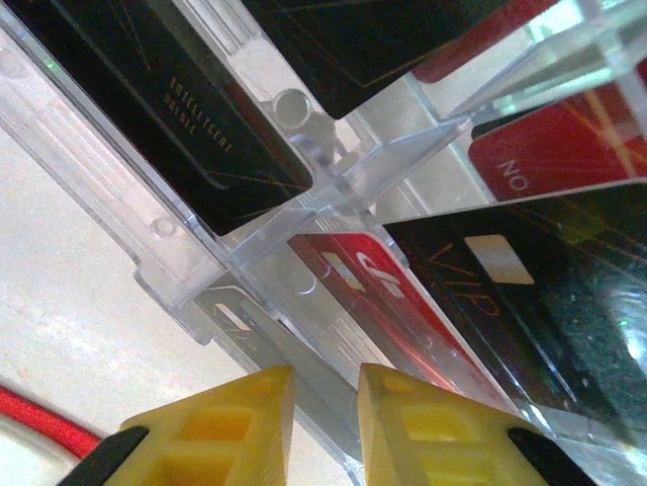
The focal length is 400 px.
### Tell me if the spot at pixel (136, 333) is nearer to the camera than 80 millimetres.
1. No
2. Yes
1.

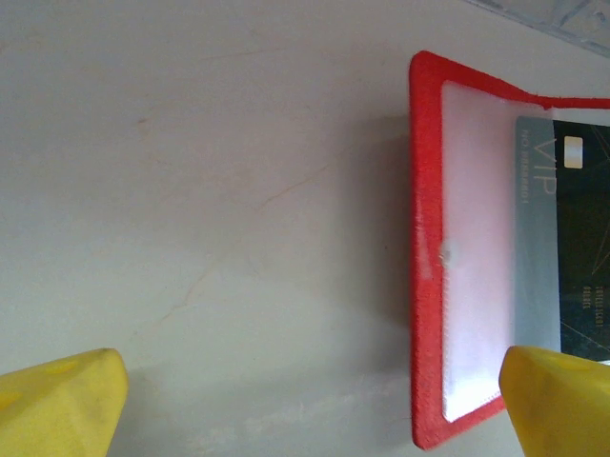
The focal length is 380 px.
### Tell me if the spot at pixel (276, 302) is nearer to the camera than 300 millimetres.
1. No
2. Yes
2.

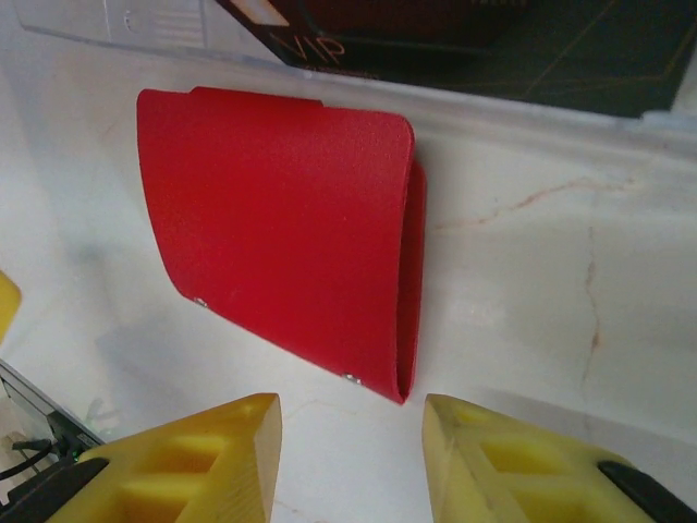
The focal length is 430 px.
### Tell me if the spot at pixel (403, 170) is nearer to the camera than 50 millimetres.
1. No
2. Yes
1.

